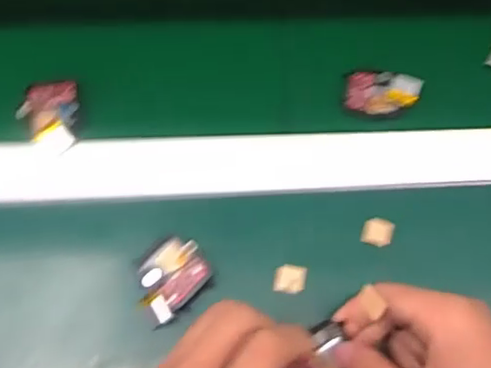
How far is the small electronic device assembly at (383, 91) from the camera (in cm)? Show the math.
Endpoints: (343, 91), (420, 97)
Actual size: about 5.6 cm
Size in the image = sqrt((420 - 343)^2 + (97 - 91)^2) = 77 px
Focal length: about 590 px
Distance = focal length * actual size / size in the image = 590 * 5.6 / 77 = 42.9 cm
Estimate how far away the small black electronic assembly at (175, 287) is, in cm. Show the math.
Endpoints: (145, 302), (199, 248)
Actual size: about 4.8 cm
Size in the image = sqrt((199 - 145)^2 + (302 - 248)^2) = 76 px
Distance = focal length * actual size / size in the image = 590 * 4.8 / 76 = 37.3 cm
